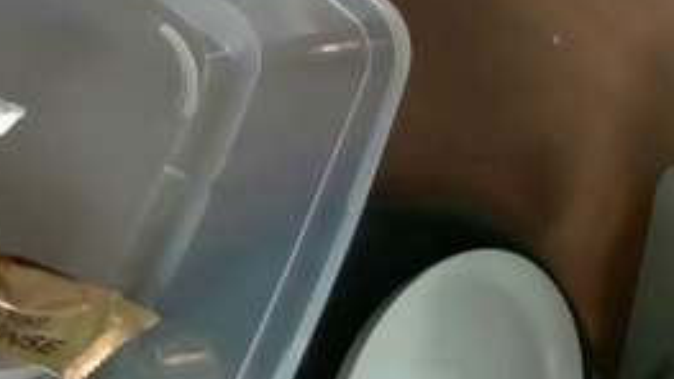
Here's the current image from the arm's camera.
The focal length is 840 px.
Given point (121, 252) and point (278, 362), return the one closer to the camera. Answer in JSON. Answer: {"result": "point (278, 362)"}
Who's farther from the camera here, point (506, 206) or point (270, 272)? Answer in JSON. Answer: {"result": "point (506, 206)"}
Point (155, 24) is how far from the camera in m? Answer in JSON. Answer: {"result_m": 0.341}
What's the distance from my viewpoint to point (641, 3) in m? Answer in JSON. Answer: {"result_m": 0.559}
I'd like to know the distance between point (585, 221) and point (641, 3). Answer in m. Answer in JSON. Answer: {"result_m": 0.162}
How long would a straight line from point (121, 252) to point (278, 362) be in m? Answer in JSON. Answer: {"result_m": 0.103}
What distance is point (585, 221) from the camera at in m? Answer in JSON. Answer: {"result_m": 0.532}
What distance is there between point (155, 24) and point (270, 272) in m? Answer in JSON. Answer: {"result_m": 0.121}
